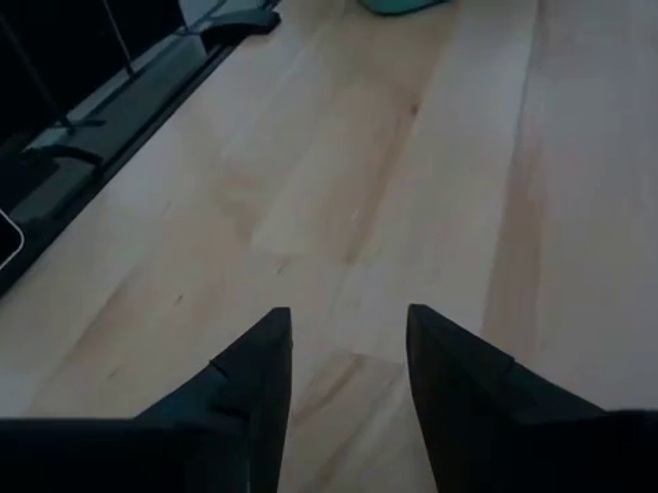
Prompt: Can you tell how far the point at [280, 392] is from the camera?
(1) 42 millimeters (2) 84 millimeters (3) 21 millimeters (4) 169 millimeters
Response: (2) 84 millimeters

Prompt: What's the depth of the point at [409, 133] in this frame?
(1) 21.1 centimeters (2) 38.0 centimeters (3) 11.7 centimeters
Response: (1) 21.1 centimeters

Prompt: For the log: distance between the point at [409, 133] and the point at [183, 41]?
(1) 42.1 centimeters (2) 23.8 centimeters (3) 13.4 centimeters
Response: (2) 23.8 centimeters

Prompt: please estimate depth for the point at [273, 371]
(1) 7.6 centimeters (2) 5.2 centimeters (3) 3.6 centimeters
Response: (1) 7.6 centimeters

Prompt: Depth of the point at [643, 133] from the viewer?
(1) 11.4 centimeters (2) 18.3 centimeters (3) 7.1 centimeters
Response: (2) 18.3 centimeters

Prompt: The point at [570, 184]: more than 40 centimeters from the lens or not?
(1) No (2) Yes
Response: (1) No

